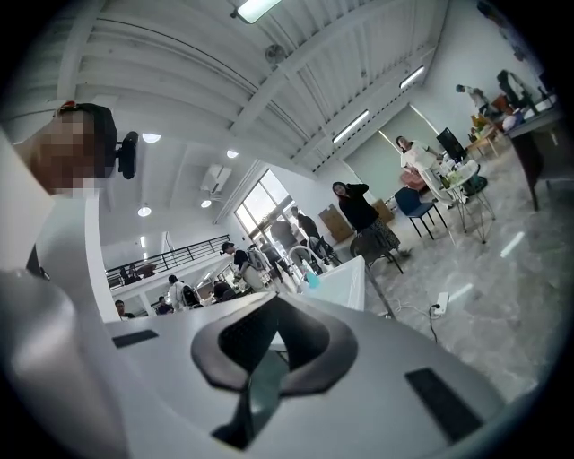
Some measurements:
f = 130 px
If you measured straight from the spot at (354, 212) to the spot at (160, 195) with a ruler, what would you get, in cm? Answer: roughly 694.5 cm
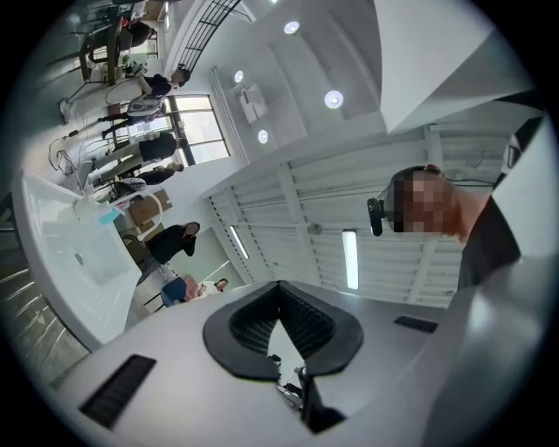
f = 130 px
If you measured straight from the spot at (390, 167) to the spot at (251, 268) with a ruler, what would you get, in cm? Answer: roughly 533.2 cm
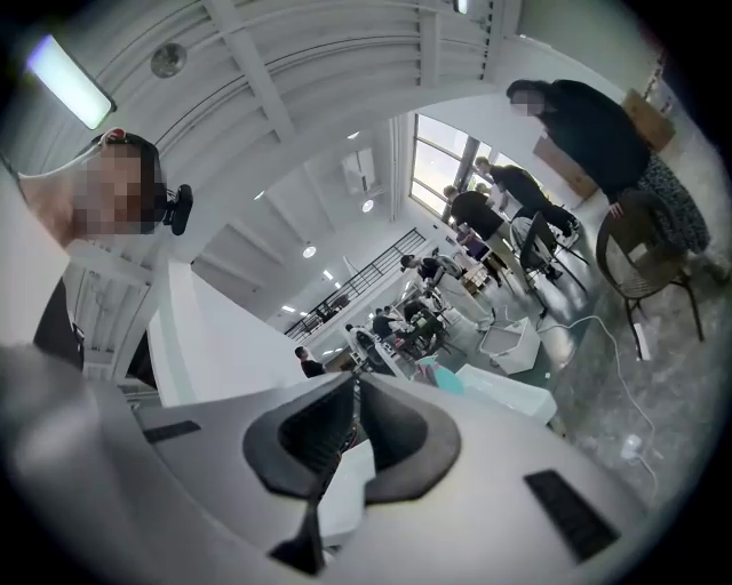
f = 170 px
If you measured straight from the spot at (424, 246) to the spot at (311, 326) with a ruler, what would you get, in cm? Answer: roughly 551.4 cm
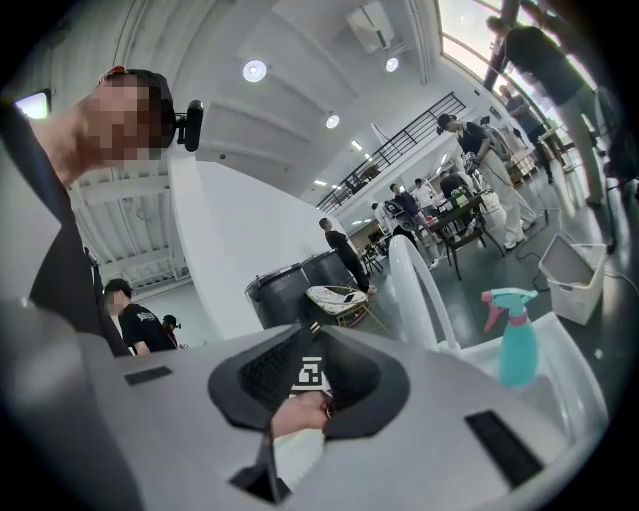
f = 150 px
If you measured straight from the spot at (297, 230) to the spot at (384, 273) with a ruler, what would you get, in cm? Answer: roughly 216.4 cm
